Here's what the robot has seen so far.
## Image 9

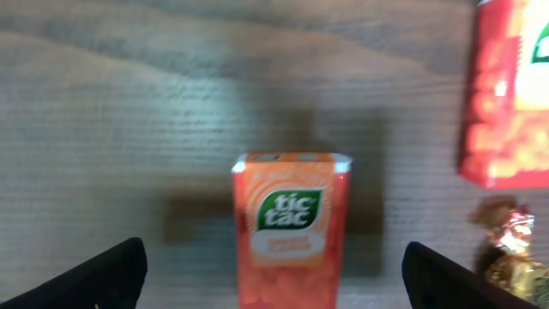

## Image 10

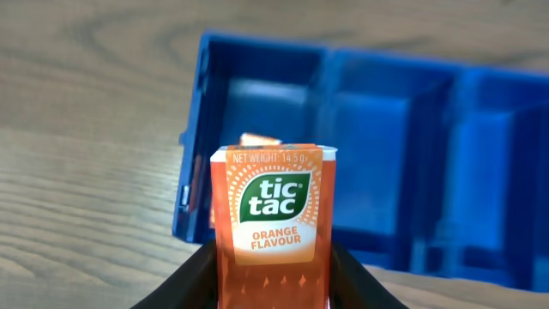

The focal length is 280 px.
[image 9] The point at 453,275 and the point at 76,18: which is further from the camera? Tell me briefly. The point at 76,18 is the farther one.
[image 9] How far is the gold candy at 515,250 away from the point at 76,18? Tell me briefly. Looks like 17.6 cm.
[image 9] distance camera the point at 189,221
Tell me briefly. It's roughly 10.9 cm from the lens.
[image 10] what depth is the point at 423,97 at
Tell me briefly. Depth: 24.3 cm.
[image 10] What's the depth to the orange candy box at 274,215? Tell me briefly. Maybe 8.1 cm.
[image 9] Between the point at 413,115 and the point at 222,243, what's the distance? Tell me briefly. I'd say 8.7 cm.
